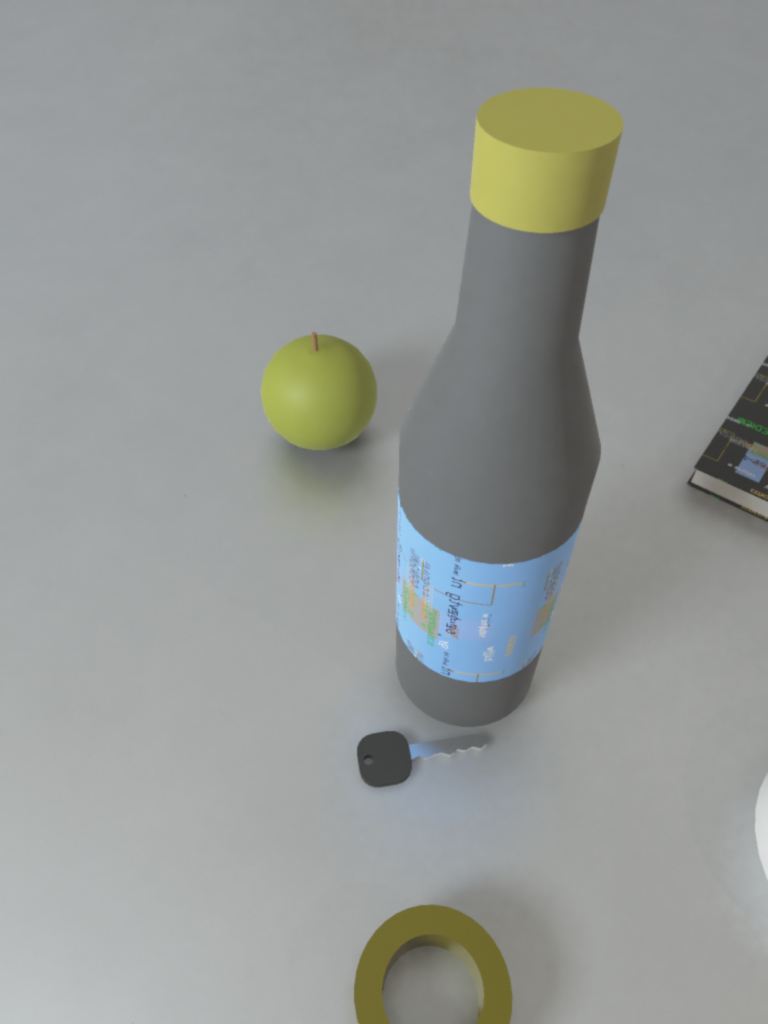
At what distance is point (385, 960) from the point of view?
249mm

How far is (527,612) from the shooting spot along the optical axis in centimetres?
25.6

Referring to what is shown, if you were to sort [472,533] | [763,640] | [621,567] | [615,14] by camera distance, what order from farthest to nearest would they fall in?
[615,14] → [621,567] → [763,640] → [472,533]

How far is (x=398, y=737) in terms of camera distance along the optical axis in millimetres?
313

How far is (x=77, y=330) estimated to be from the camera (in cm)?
48.7

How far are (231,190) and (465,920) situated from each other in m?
0.53

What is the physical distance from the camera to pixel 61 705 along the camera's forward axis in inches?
12.83

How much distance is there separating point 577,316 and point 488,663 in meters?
0.14

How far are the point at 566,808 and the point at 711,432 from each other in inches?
9.15

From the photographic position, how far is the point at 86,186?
1.973 feet

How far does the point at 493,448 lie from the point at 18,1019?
9.55 inches

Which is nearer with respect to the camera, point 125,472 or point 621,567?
point 621,567

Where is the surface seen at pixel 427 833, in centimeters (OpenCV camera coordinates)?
(1.6, 12.1, 29.2)

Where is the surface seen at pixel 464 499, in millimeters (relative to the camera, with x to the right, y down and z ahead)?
(22, -3, 213)

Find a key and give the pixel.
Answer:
(402, 754)

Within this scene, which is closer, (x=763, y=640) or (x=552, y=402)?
(x=552, y=402)

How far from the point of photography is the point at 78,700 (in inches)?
12.89

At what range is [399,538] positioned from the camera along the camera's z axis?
26.0 centimetres
